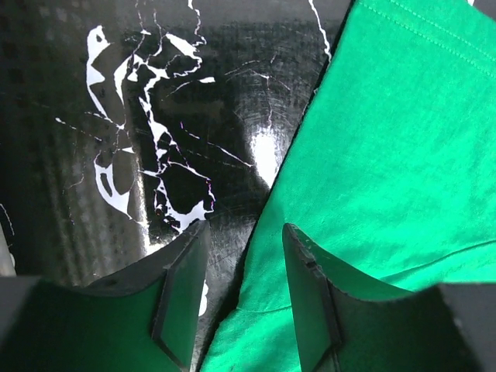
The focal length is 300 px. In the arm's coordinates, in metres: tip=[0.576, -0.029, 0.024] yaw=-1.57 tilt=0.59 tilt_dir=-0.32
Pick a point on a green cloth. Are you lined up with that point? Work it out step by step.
Green cloth: at (386, 180)
Where the gripper would land: (242, 223)
Gap right in the image ≈ 0.076 m
Gap up in the image ≈ 0.021 m
Image right, in the arm's axes = (cos(yaw), sin(yaw)) = (cos(-1.57), sin(-1.57)) = (0.001, -1.000)
Image up, in the arm's axes = (-sin(yaw), cos(yaw)) = (1.000, 0.001)
Move = gap right · image right + gap up · image up = 0.076 · (0.001, -1.000) + 0.021 · (1.000, 0.001) = (0.021, -0.076) m
New position = tip + move = (0.576, -0.029) + (0.021, -0.076) = (0.597, -0.105) m
Length of the move = √(0.021² + (-0.076)²) = 0.079 m
Lined up (within 0.02 m)? 0.079 ≥ 0.02, so no
